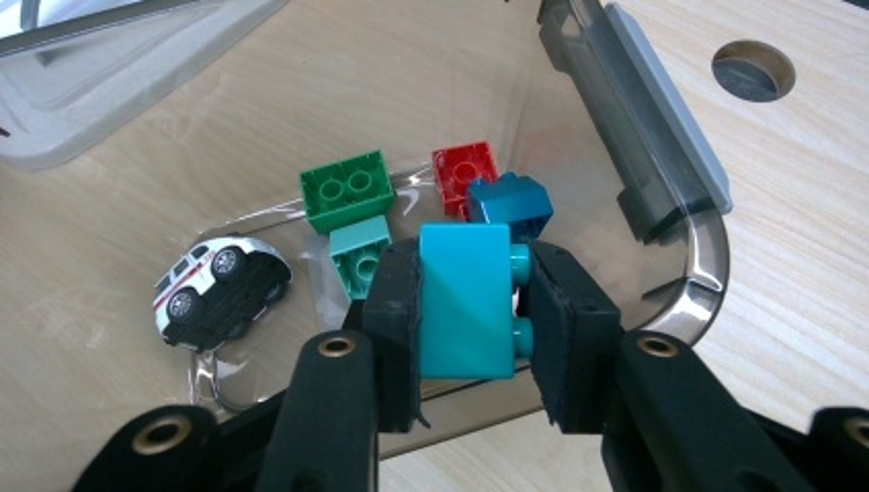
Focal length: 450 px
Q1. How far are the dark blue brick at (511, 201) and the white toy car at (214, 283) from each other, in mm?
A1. Roughly 143 millimetres.

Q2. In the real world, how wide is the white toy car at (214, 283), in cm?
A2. Roughly 6 centimetres.

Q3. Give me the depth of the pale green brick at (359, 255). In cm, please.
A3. Roughly 23 centimetres.

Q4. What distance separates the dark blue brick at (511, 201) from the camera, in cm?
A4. Roughly 20 centimetres.

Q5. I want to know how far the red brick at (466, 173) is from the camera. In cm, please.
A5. Roughly 24 centimetres.

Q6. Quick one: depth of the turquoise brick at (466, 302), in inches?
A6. Roughly 4 inches.

